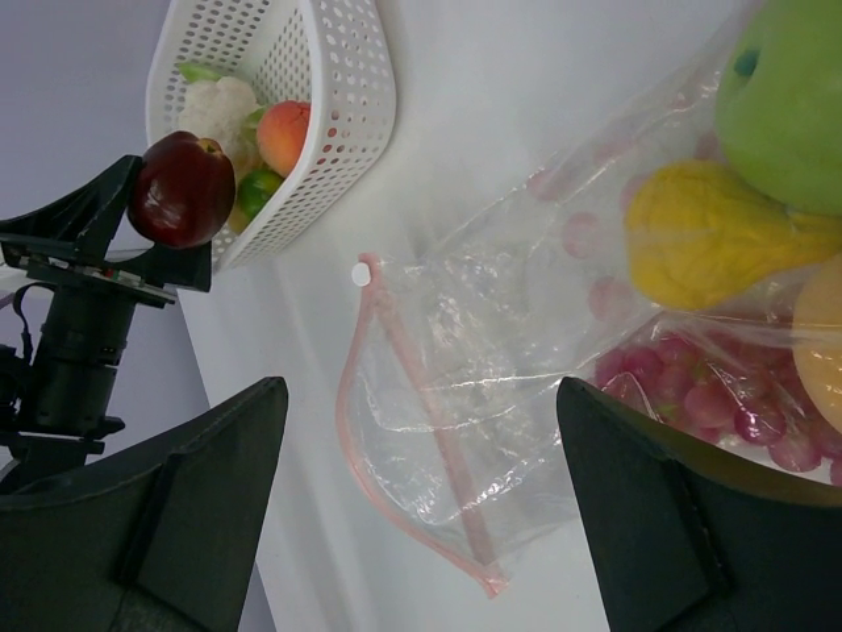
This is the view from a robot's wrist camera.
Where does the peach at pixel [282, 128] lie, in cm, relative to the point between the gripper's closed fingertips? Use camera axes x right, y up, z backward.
(-11.3, 17.3, -25.8)

